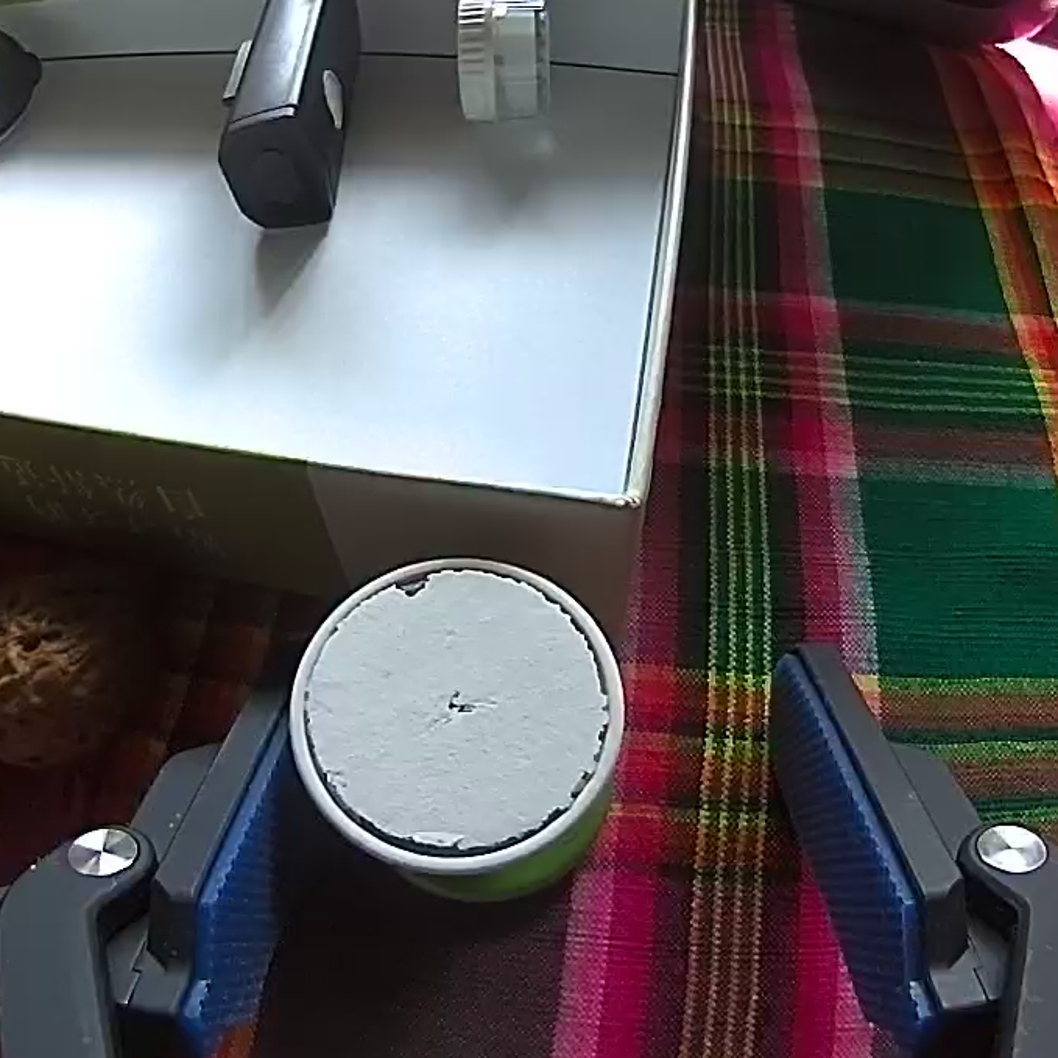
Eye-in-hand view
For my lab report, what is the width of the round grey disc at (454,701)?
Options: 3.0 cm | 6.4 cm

3.0 cm

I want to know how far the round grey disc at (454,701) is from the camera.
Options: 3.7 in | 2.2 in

3.7 in

